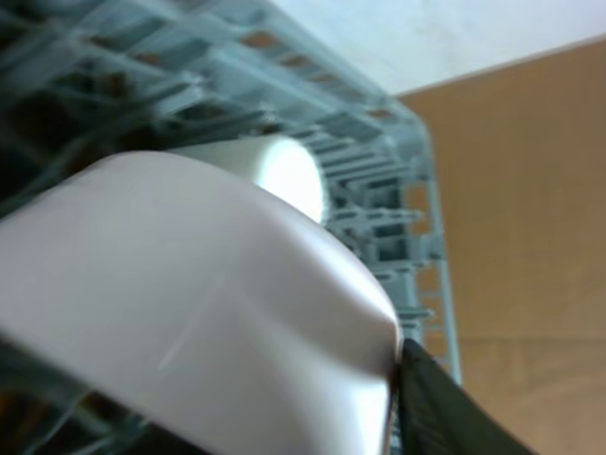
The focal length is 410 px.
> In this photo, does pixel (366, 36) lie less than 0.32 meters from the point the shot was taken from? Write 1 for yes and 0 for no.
0
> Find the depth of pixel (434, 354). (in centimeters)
48.5 centimeters
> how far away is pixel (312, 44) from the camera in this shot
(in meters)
0.262 meters
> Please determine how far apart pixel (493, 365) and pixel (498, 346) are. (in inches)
1.2 inches
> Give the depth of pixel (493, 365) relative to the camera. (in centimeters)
61.0 centimeters
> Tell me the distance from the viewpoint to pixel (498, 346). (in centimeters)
60.7 centimeters
